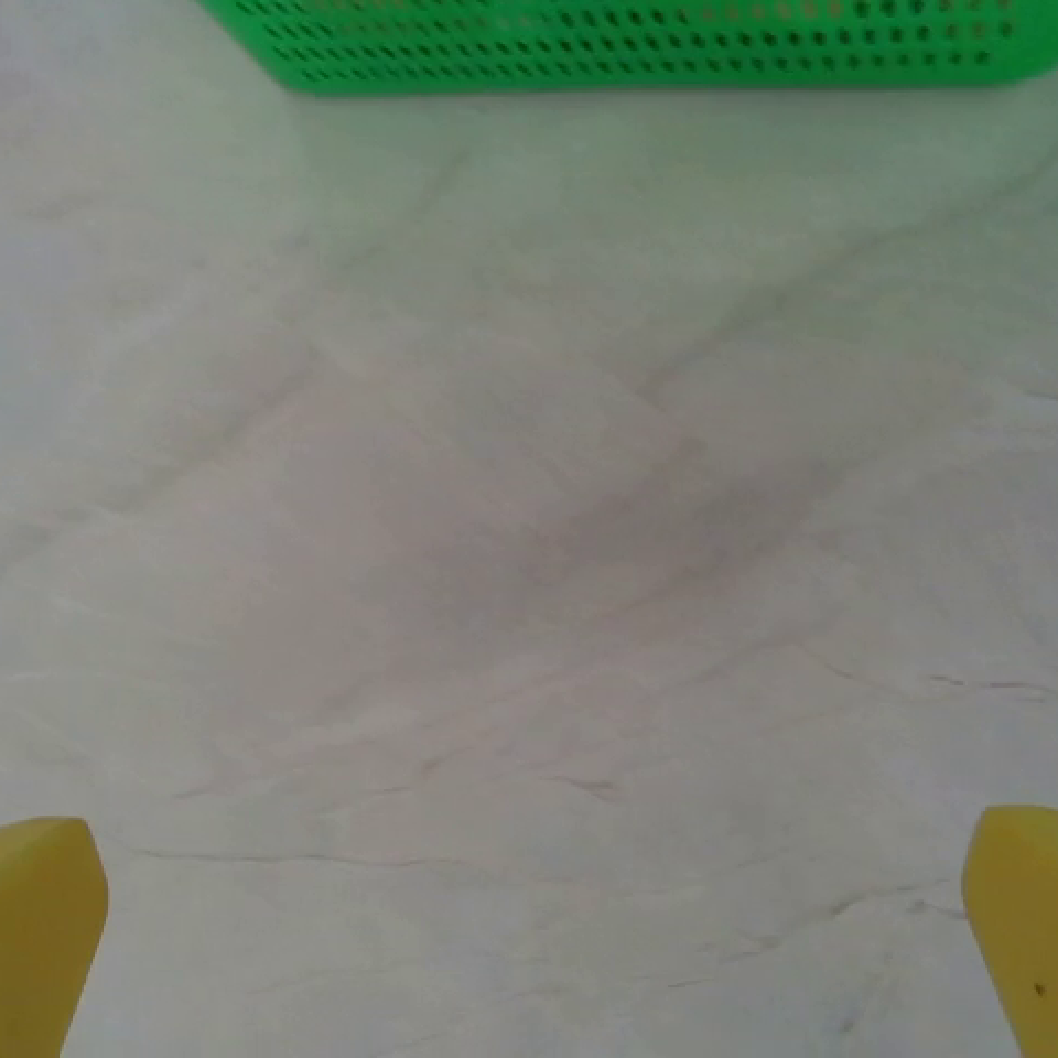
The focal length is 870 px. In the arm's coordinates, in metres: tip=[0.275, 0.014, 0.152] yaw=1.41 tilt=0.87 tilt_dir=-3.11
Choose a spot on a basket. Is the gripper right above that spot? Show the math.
Basket: pixel (322, 45)
Where the gripper would land: (650, 875)
Offset right in the image ≈ -0.096 m
Offset up in the image ≈ 0.278 m
Image right, in the arm's axes = (cos(yaw), sin(yaw)) = (cos(1.41), sin(1.41)) = (0.160, 0.987)
Image up, in the arm's axes = (-sin(yaw), cos(yaw)) = (-0.987, 0.160)
Move = offset right × image right + offset up × image up = -0.096 × (0.160, 0.987) + 0.278 × (-0.987, 0.160) = (-0.290, -0.050) m
Goal = tip + move = (0.275, 0.014) + (-0.290, -0.050) = (-0.015, -0.036) m
Distance to move = √((-0.290)² + (-0.050)²) = 0.294 m
Lined up (within 0.02 m)? 0.294 ≥ 0.02, so no
